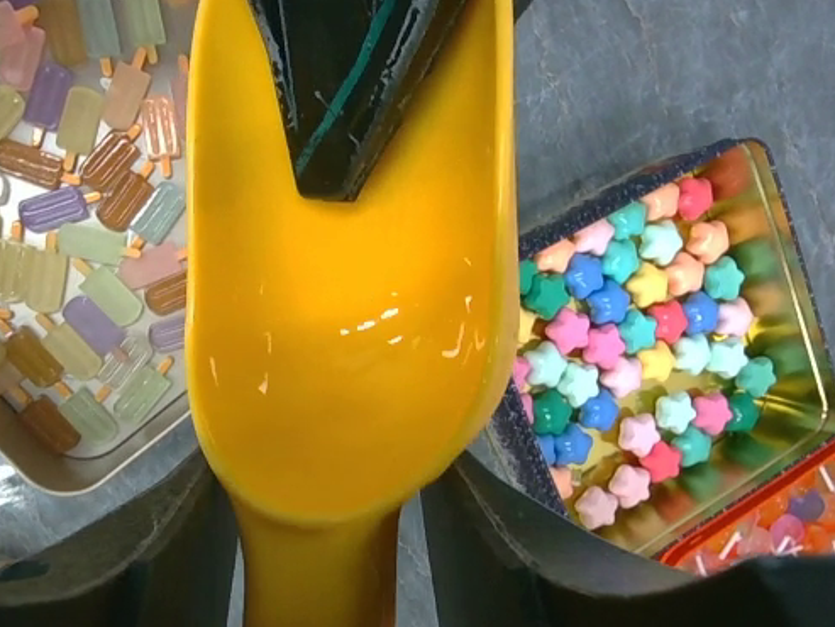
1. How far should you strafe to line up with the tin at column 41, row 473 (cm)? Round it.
Left: 12 centimeters.
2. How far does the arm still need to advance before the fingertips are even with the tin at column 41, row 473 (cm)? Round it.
Roughly 5 centimeters.
